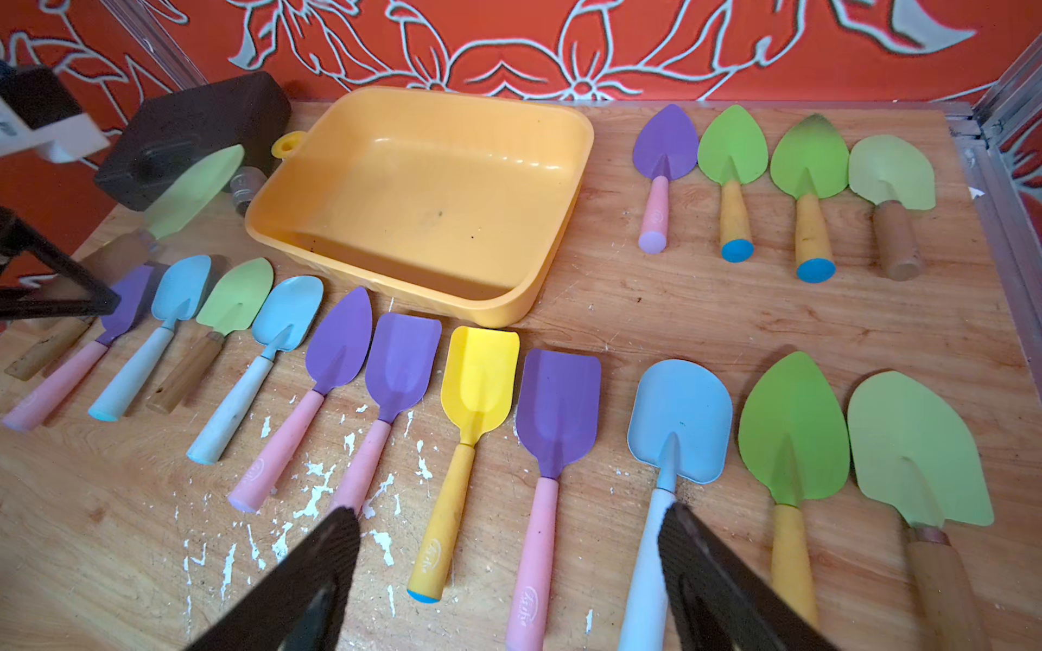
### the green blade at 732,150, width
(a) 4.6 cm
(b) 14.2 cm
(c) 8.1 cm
(c) 8.1 cm

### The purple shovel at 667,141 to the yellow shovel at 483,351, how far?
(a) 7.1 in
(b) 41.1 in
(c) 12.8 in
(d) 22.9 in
(c) 12.8 in

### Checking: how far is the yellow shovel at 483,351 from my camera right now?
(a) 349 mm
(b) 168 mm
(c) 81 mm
(a) 349 mm

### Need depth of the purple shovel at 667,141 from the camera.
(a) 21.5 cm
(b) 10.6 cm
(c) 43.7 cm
(c) 43.7 cm

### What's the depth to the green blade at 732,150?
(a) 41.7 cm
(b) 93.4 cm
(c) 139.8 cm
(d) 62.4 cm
(a) 41.7 cm

